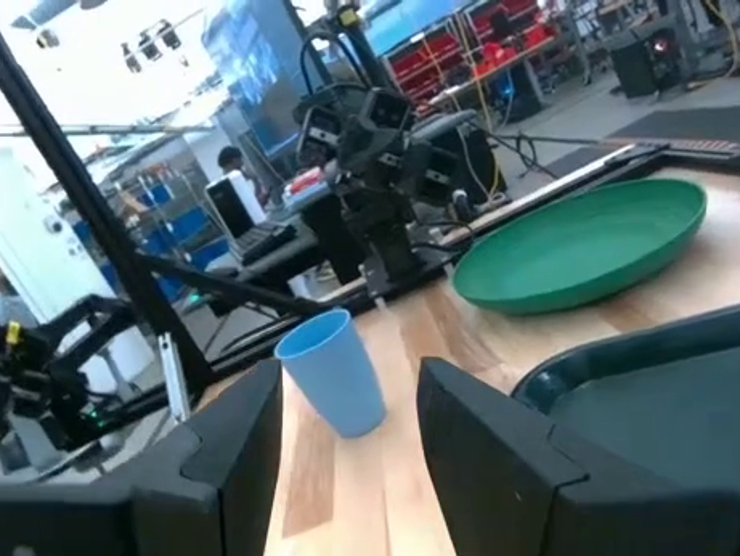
### Along the gripper's pointing direction, how far is the fingertip plane from the blue cup seen at (321,352)? Reply in plain English.
31.5 cm forward.

